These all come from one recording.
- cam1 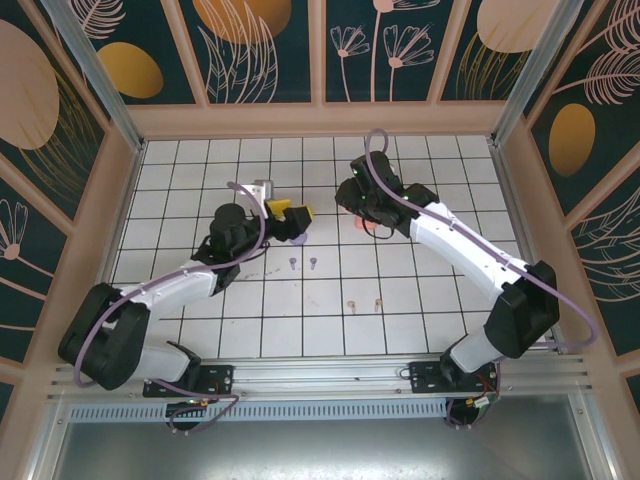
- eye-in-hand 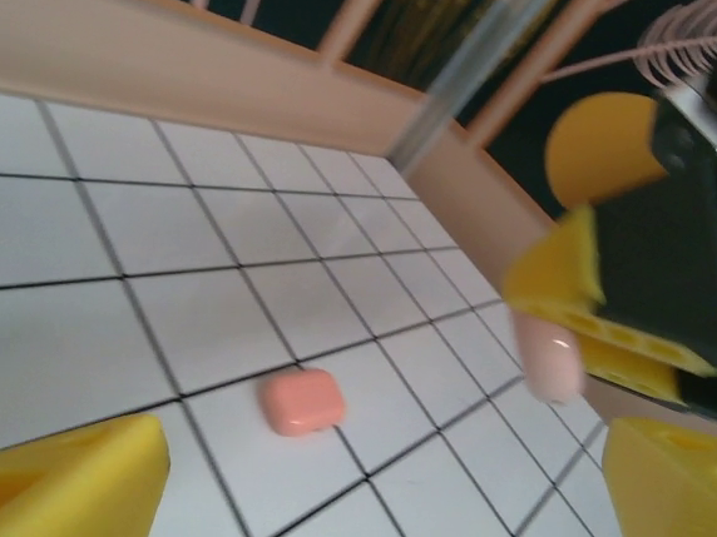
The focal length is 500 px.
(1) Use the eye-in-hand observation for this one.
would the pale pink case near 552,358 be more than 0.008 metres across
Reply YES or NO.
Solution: YES
